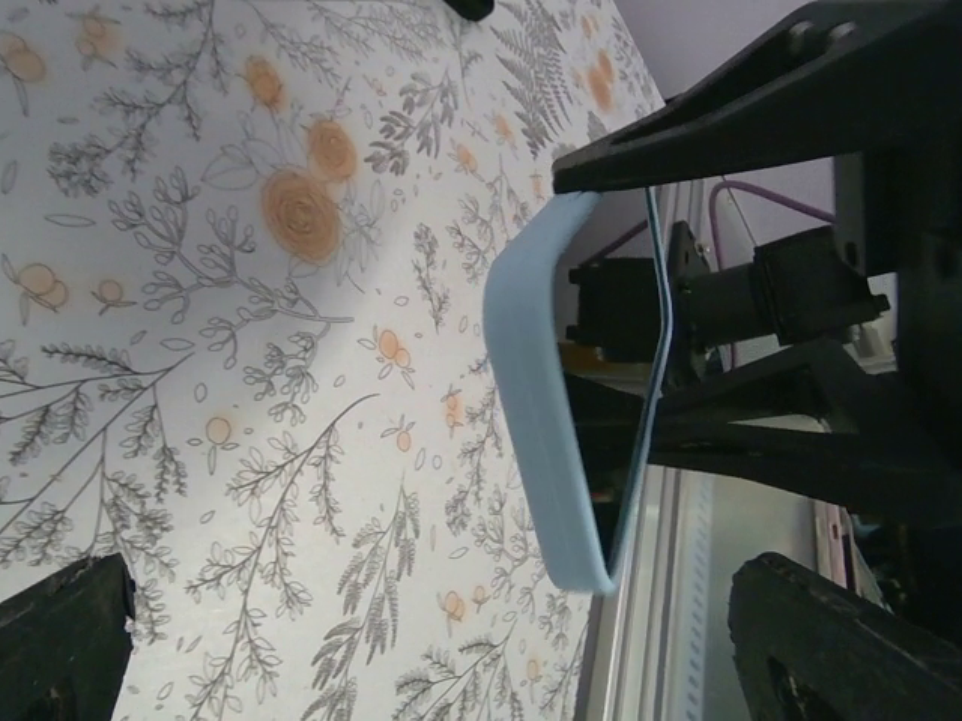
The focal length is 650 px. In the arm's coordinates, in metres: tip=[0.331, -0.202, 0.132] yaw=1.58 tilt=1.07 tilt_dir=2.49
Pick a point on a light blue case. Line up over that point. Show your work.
Light blue case: at (519, 281)
Where the gripper would land: (91, 588)
Gap right in the picture ≈ 0.008 m
Gap up in the picture ≈ 0.049 m
Picture right, in the arm's axes = (cos(yaw), sin(yaw)) = (cos(1.58), sin(1.58)) = (-0.009, 1.000)
Picture up, in the arm's axes = (-sin(yaw), cos(yaw)) = (-1.000, -0.009)
Move = gap right × picture right + gap up × picture up = 0.008 × (-0.009, 1.000) + 0.049 × (-1.000, -0.009) = (-0.049, 0.008) m
Target = tip + move = (0.331, -0.202) + (-0.049, 0.008) = (0.282, -0.194) m
Length of the move = √((-0.049)² + 0.008²) = 0.050 m
Lined up before the move (within 0.02 m)? 0.050 ≥ 0.02, so no
